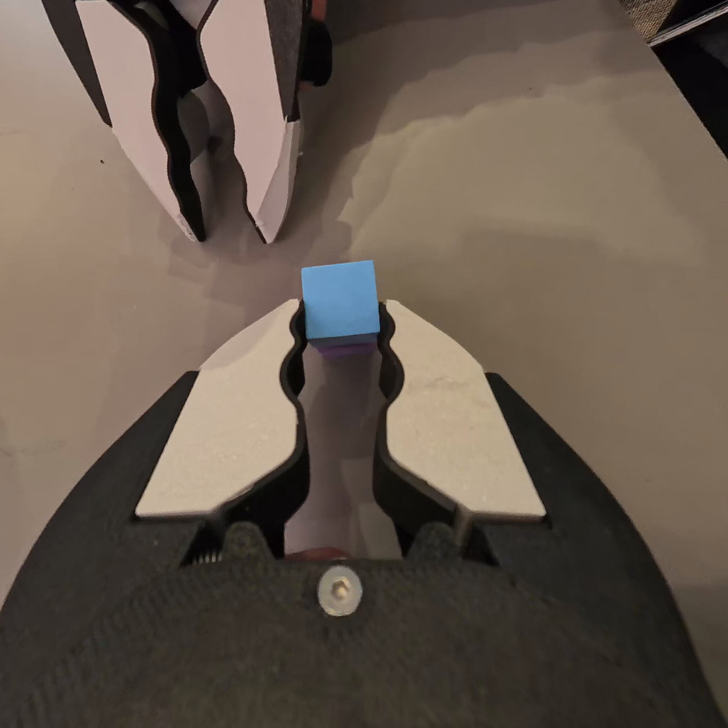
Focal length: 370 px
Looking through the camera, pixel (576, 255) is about 185 millimetres away.
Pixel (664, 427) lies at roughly 176 millimetres from the camera.
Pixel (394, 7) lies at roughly 202 millimetres from the camera.
